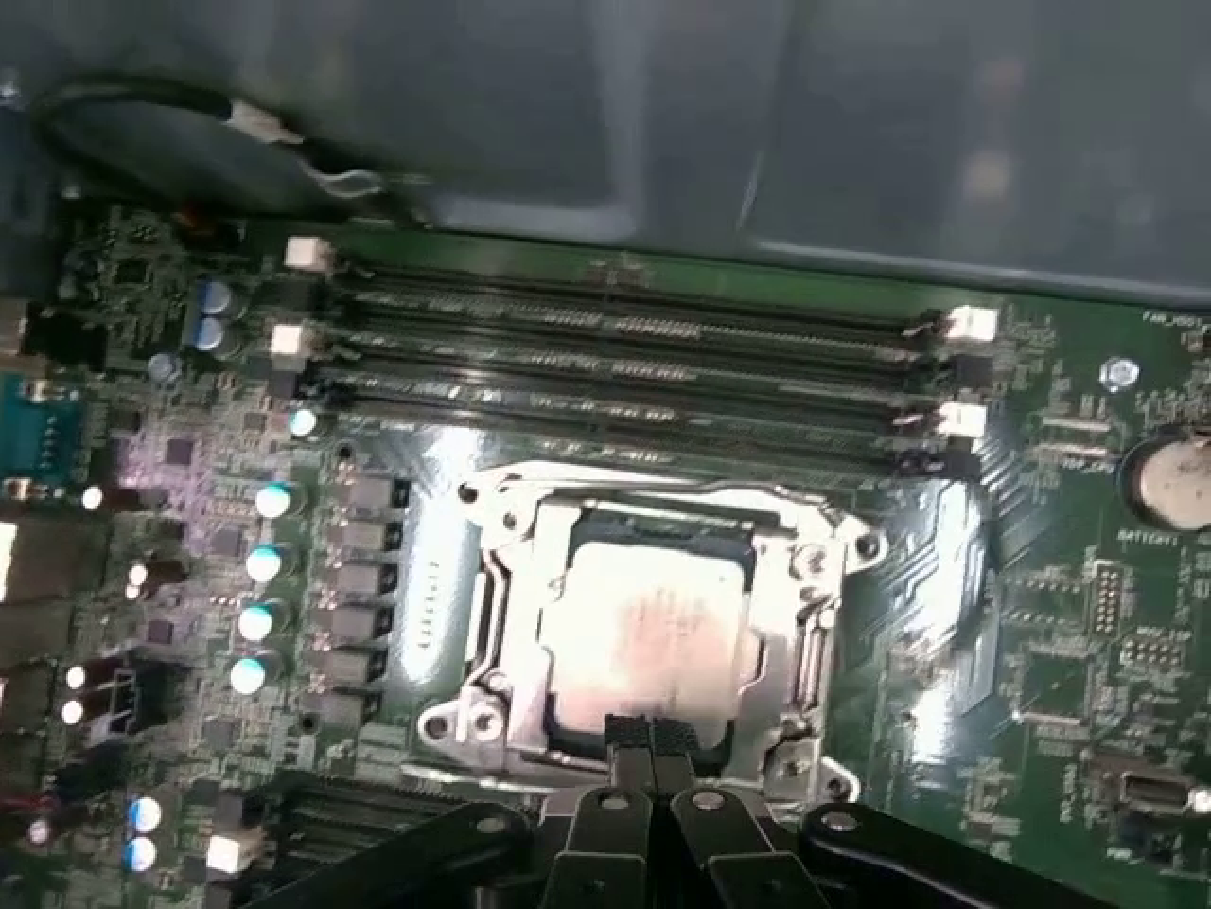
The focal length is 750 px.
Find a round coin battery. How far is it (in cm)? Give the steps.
Location: (1172, 480)
Edge pixels: (1163, 428), (1163, 527)
Span in the image = 527 - 428 = 99 px
Real span ≈ 2.2 cm
Depth = focal length · real span / span in the image = 750 · 2.2 / 99 = 16.7 cm
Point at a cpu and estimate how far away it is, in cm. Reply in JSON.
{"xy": [653, 635], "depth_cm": 16.9}
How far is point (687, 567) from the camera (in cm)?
17.0
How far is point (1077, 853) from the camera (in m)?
0.168
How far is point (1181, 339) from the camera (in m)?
0.172
